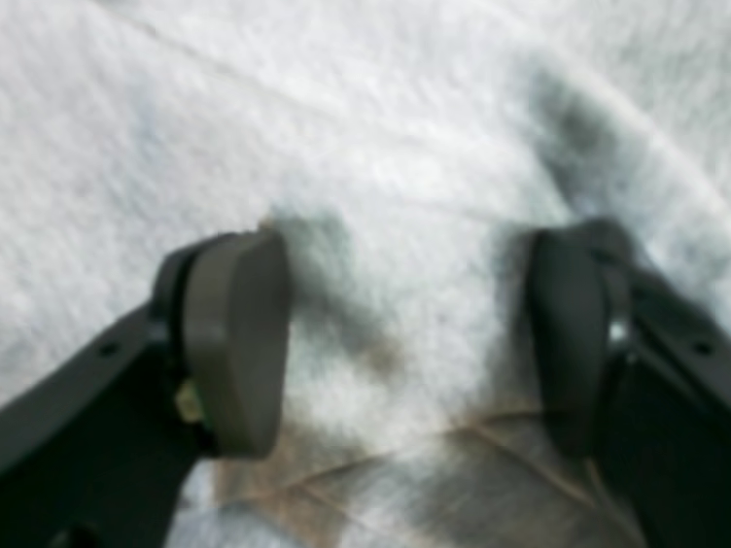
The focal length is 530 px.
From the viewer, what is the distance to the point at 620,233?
0.298 ft

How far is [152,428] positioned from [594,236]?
0.256ft

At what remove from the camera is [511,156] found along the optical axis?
0.099m

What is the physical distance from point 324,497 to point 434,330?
0.040 meters

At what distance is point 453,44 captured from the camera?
0.115 metres

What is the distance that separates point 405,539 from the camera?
0.356 feet

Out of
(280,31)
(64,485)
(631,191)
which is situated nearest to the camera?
(64,485)

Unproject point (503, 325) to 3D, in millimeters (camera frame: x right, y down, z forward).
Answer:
(25, 10, 96)

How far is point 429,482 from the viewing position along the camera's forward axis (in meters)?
0.099

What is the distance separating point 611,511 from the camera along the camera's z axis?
0.305ft

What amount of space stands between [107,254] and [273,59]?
0.058 metres

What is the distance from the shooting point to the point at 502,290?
9.6 cm

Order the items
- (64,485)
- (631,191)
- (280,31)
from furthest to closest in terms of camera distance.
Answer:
(280,31), (631,191), (64,485)

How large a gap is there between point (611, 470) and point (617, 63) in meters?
0.081

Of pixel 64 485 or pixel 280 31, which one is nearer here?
pixel 64 485

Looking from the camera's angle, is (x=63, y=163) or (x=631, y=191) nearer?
(x=631, y=191)

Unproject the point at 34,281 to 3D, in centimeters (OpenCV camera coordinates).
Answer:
(-7.4, 0.2, 12.6)

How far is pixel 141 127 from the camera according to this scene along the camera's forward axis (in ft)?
0.429

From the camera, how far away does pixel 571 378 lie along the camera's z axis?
0.085m

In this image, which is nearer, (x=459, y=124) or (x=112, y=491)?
(x=112, y=491)

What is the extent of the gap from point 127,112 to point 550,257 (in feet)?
0.338

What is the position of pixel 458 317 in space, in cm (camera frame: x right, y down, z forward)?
(1.8, 0.8, 9.8)

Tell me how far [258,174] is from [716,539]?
0.106m
